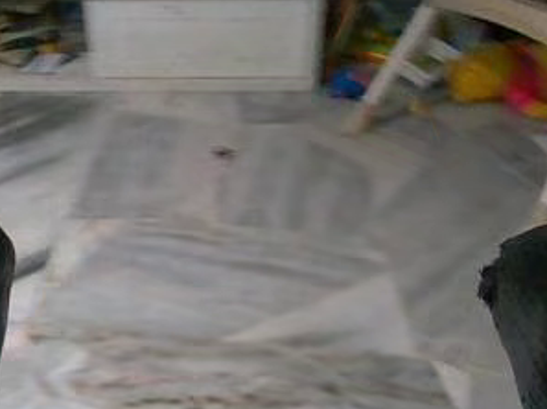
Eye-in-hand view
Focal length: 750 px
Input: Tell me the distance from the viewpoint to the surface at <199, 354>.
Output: 112.8 cm or so.
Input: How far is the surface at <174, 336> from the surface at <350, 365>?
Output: roughly 27.4 cm
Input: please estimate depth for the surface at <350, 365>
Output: 112.4 cm.
